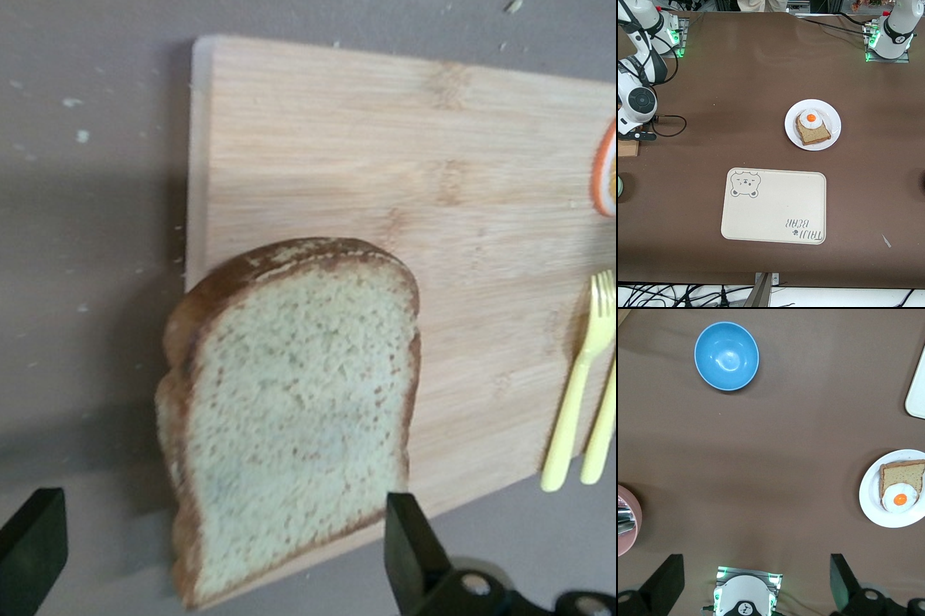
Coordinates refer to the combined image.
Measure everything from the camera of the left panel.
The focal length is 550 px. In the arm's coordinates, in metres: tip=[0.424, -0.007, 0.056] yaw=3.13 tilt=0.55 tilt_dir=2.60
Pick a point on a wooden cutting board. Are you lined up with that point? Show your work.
Wooden cutting board: at (447, 177)
Going straight down, the gripper lands at: (194, 452)
Error right in the image ≈ 0.121 m
Error up in the image ≈ 0.081 m
Image right, in the arm's axes = (cos(yaw), sin(yaw)) = (cos(3.13), sin(3.13)) = (-1.000, 0.012)
Image up, in the arm's axes = (-sin(yaw), cos(yaw)) = (-0.012, -1.000)
Move = error right × image right + error up × image up = 0.121 × (-1.000, 0.012) + 0.081 × (-0.012, -1.000) = (-0.122, -0.080) m
Target = tip + move = (0.424, -0.007) + (-0.122, -0.080) = (0.302, -0.087) m
Distance to move = √((-0.122)² + (-0.080)²) = 0.146 m
Lined up (within 0.02 m)? 0.146 ≥ 0.02, so no
